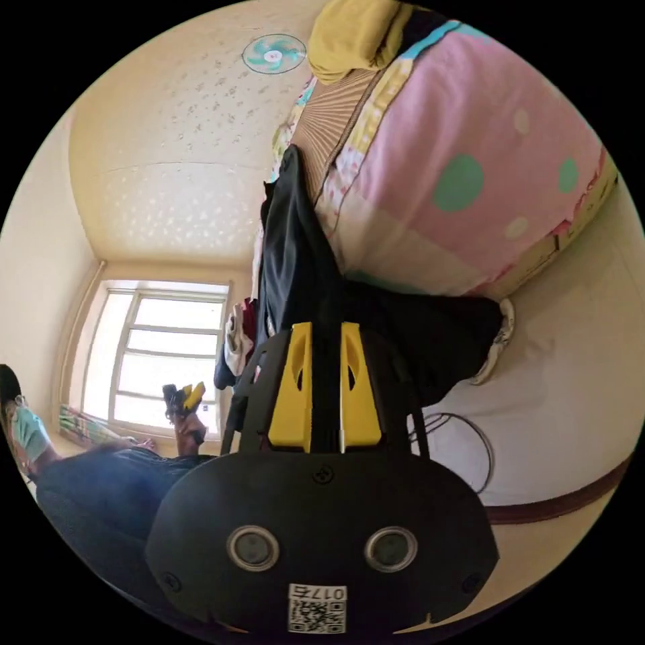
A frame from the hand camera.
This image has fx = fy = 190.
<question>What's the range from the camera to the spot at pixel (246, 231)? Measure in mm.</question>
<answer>1825 mm</answer>
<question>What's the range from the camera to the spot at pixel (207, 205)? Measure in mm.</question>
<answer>1432 mm</answer>
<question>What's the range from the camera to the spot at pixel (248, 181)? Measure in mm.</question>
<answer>1316 mm</answer>
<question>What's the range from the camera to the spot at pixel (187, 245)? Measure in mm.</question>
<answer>1805 mm</answer>
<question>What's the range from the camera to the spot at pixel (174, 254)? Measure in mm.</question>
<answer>1861 mm</answer>
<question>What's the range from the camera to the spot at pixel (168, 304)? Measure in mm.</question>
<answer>1963 mm</answer>
